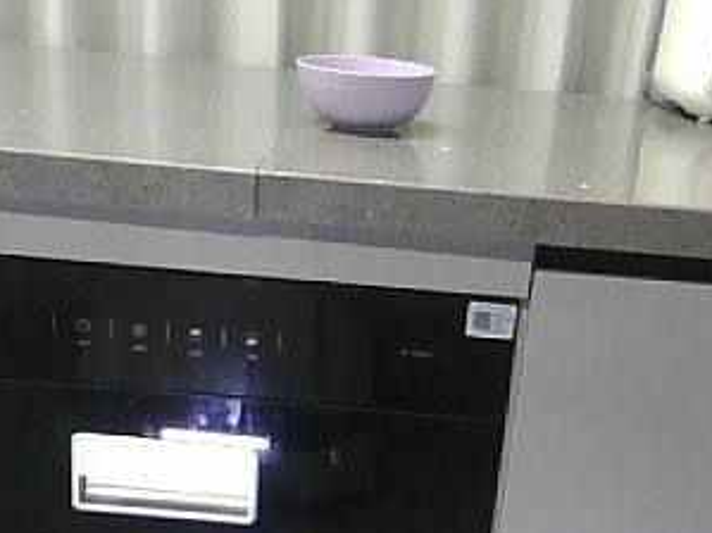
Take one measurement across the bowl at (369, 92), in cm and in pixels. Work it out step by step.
Real span ≈ 11.8 cm
Endpoints: (303, 92), (429, 92)
Span in pixels = 429 − 303 = 126 px
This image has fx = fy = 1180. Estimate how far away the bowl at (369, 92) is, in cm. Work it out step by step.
Depth = focal length × real span / span in pixels = 1180 × 11.8 / 126 = 110.5 cm
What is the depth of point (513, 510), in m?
1.057
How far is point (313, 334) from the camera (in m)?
1.003
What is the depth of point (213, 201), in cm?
94.3
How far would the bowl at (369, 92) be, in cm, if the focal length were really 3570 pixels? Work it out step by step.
Depth = focal length × real span / span in pixels = 3570 × 11.8 / 126 = 334.3 cm
